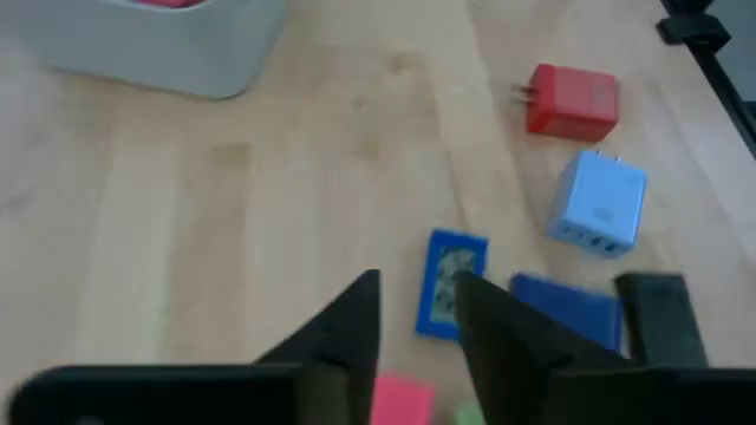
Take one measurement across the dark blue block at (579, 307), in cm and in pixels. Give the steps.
True size ≈ 6.4 cm
Opposite edges: (514, 276), (620, 326)
Apparent size = √((620 − 514)² + (326 − 276)²) = 117 px
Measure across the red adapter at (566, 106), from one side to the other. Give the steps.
True size ≈ 5.0 cm
Opposite edges: (562, 137), (573, 68)
Apparent size = √((573 − 562)² + (137 − 68)²) = 70 px
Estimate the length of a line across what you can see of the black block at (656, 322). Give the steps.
True size ≈ 3.8 cm
Opposite edges: (626, 329), (694, 314)
Apparent size = √((694 − 626)² + (329 − 314)²) = 70 px
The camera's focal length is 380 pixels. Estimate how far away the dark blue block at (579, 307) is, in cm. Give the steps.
Depth = focal length × true size / apparent size = 380 × 6.4 / 117 = 20.8 cm
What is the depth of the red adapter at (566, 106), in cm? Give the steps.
Depth = focal length × true size / apparent size = 380 × 5.0 / 70 = 27.1 cm
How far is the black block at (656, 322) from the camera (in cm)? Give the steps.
Depth = focal length × true size / apparent size = 380 × 3.8 / 70 = 20.6 cm
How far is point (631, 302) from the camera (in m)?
0.22
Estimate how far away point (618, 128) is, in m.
0.29
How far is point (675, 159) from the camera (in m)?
0.28
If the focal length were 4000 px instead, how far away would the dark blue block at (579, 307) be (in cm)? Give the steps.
Depth = focal length × true size / apparent size = 4000 × 6.4 / 117 = 218.8 cm
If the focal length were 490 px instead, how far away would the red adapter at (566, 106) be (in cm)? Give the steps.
Depth = focal length × true size / apparent size = 490 × 5.0 / 70 = 35.0 cm
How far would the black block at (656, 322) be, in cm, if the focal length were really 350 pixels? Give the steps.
Depth = focal length × true size / apparent size = 350 × 3.8 / 70 = 19.0 cm
